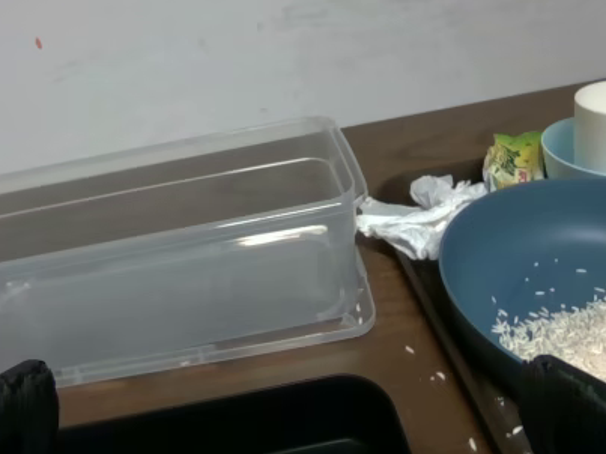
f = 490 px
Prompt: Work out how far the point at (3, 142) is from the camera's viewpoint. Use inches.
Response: 22.1 inches

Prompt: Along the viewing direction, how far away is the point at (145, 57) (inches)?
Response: 21.3 inches

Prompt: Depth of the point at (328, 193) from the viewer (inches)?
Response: 15.1 inches

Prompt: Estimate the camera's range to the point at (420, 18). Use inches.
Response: 22.4 inches

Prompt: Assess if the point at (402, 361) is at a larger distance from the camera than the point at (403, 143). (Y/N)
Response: N

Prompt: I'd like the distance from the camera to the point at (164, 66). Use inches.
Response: 21.6 inches

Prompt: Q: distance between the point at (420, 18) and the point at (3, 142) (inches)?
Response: 20.2 inches

